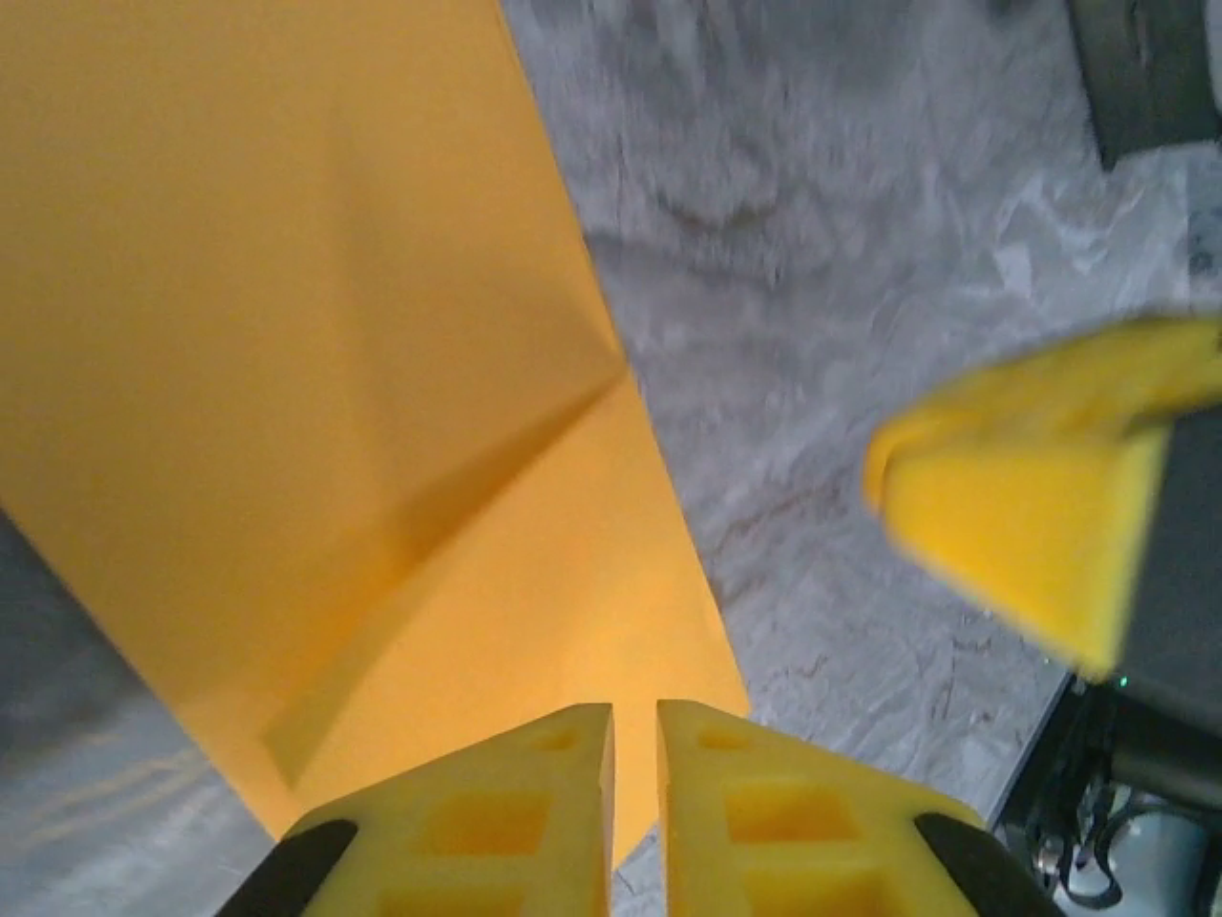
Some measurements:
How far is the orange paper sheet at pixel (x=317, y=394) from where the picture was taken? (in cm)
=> 11.4 centimetres.
